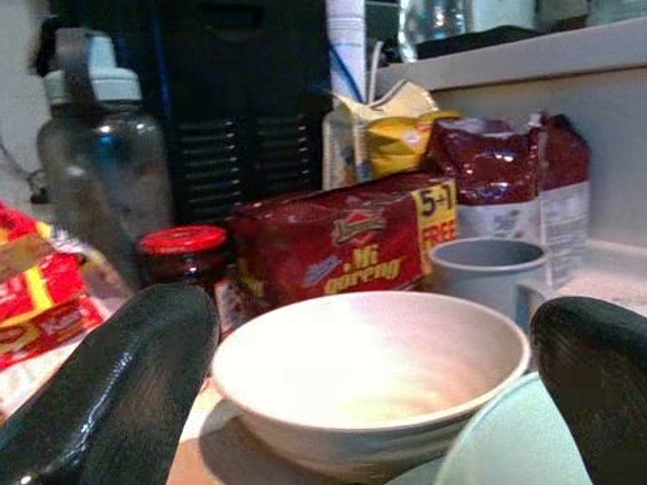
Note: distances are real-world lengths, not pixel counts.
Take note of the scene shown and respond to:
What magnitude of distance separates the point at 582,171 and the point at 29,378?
0.48m

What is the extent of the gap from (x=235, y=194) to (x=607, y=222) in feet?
1.23

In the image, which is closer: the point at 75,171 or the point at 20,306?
the point at 20,306

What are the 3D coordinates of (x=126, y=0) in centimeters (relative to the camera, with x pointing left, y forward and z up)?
(17.5, 48.1, 21.5)

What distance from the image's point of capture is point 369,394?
31.1 cm

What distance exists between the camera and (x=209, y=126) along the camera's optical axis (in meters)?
0.53

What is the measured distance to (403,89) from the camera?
2.155 feet

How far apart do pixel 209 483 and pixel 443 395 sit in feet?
0.45

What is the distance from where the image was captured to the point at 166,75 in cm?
50.5

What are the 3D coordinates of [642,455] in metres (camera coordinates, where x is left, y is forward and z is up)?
(-0.043, 0.069, -0.029)

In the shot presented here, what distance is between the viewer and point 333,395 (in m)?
0.31

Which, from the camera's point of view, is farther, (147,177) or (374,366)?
(147,177)

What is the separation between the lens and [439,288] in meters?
0.37

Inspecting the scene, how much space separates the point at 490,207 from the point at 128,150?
293 mm

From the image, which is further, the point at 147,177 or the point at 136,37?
the point at 136,37

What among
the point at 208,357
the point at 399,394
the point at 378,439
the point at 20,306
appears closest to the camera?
the point at 208,357

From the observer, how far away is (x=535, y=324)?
99 mm

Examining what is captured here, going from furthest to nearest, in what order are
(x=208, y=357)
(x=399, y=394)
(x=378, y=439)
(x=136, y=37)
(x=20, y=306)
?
(x=136, y=37) → (x=399, y=394) → (x=20, y=306) → (x=378, y=439) → (x=208, y=357)

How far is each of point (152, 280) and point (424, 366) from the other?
200 millimetres

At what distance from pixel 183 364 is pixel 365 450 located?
0.488 feet

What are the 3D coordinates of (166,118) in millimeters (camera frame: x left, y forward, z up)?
(148, 510, 117)

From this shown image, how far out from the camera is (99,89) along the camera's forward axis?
0.39 m

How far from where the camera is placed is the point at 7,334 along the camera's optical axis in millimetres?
271
